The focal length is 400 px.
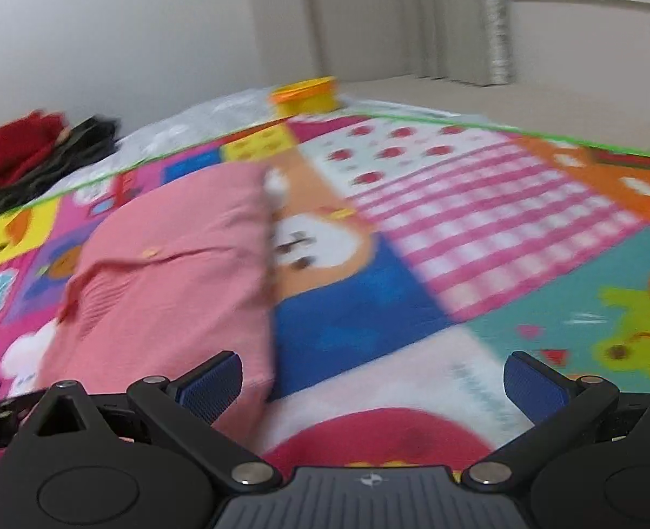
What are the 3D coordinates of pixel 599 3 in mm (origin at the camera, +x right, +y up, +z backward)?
(802, 798, -815)

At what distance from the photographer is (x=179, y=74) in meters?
1.226

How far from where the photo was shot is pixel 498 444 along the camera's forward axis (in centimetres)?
14.5

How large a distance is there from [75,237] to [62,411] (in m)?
0.465

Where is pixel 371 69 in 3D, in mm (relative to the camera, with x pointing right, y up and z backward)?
(174, 801, -1517)

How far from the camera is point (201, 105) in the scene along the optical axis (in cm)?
115.1

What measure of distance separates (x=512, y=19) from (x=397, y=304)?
139.5cm

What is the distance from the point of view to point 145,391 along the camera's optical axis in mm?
84

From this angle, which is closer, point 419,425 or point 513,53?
point 419,425

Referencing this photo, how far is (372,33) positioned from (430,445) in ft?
5.410

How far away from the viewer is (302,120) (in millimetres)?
578

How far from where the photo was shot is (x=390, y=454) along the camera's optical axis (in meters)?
0.156

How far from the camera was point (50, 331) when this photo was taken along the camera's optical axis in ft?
0.953

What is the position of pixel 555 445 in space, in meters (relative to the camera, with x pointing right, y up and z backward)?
(0.040, -0.033, -0.058)

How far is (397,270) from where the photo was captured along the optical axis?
10.21 inches

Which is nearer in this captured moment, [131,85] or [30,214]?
[30,214]

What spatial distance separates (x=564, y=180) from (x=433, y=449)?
278 millimetres

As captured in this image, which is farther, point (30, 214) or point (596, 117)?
point (596, 117)

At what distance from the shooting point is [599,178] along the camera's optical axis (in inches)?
11.83

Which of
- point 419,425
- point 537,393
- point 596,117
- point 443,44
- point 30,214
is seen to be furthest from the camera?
point 443,44

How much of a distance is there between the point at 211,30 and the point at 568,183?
1318 millimetres

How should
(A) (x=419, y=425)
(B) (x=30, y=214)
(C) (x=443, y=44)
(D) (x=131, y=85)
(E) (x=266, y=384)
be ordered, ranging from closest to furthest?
(A) (x=419, y=425)
(E) (x=266, y=384)
(B) (x=30, y=214)
(D) (x=131, y=85)
(C) (x=443, y=44)

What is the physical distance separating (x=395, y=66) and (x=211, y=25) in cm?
78.3
